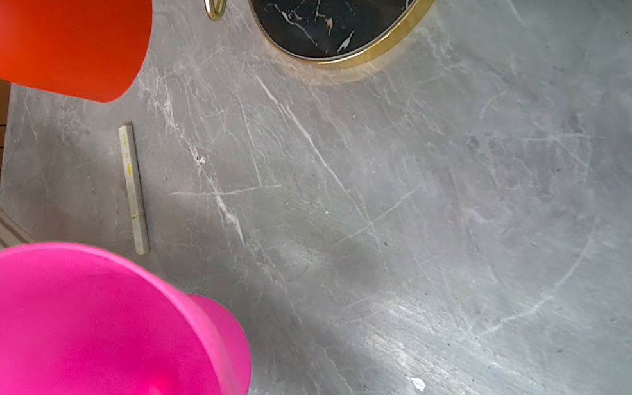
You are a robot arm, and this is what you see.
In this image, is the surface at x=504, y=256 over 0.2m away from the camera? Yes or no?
Yes
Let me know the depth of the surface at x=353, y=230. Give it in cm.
Approx. 32.9cm
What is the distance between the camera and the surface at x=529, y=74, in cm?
Approx. 27.4cm
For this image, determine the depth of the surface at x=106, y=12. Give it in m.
Approx. 0.200m
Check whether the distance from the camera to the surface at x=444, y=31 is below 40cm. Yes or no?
Yes
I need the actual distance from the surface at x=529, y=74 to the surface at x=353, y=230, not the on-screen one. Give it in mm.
Approx. 143mm
